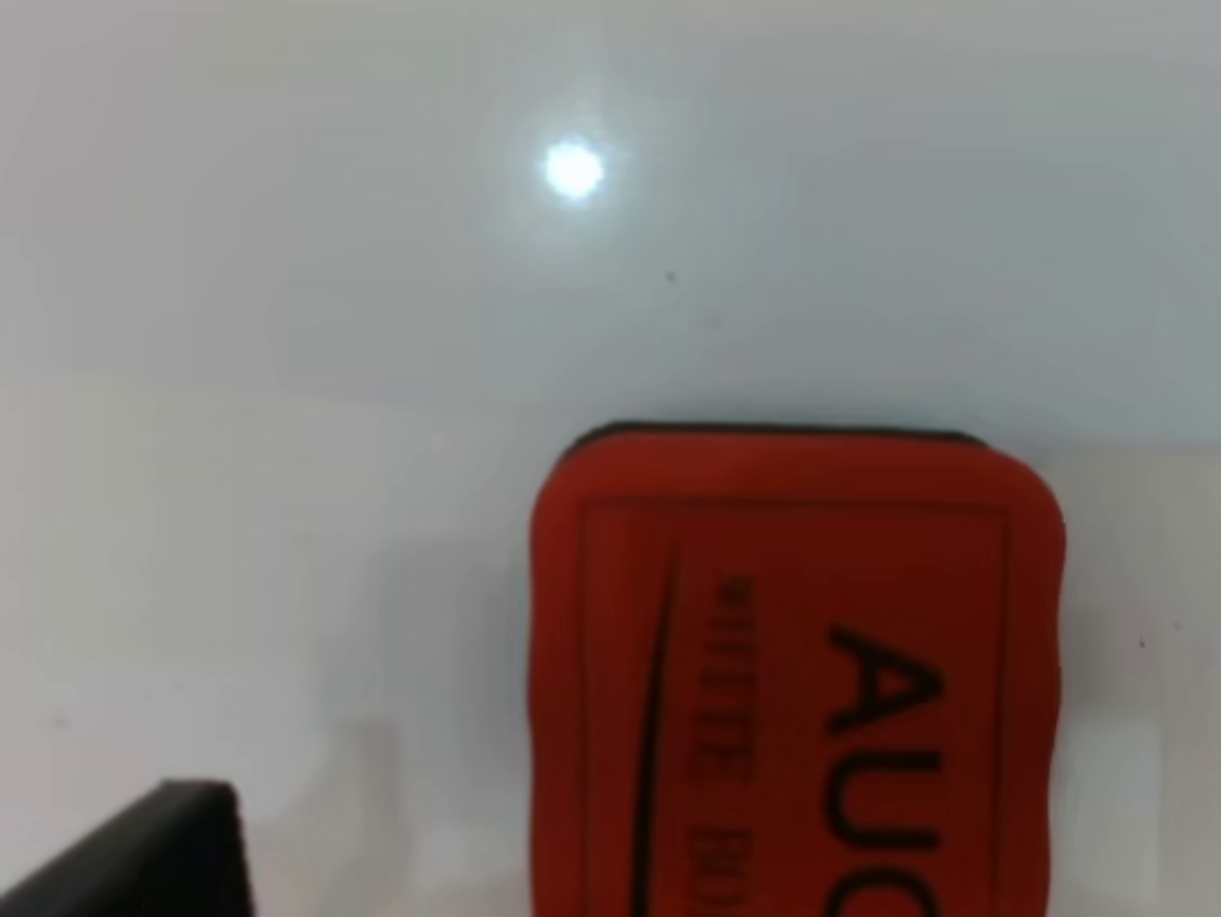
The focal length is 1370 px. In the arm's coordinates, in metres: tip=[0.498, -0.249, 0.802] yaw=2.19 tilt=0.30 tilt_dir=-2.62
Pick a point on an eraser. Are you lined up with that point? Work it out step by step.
Eraser: at (794, 724)
Spot straight below the gripper: (727, 717)
Gap right in the picture ≈ 0.008 m
Gap up in the picture ≈ -0.001 m
Picture right, in the arm's axes = (cos(yaw), sin(yaw)) = (cos(2.19), sin(2.19)) = (-0.580, 0.814)
Picture up, in the arm's axes = (-sin(yaw), cos(yaw)) = (-0.814, -0.580)
Move = gap right · picture right + gap up · picture up = 0.008 · (-0.580, 0.814) + (-0.001) · (-0.814, -0.580) = (-0.004, 0.007) m
New position = tip + move = (0.498, -0.249) + (-0.004, 0.007) = (0.494, -0.242) m
Distance to move = √((-0.004)² + 0.007²) = 0.008 m
Lined up (within 0.02 m)? 0.008 < 0.02, so yes
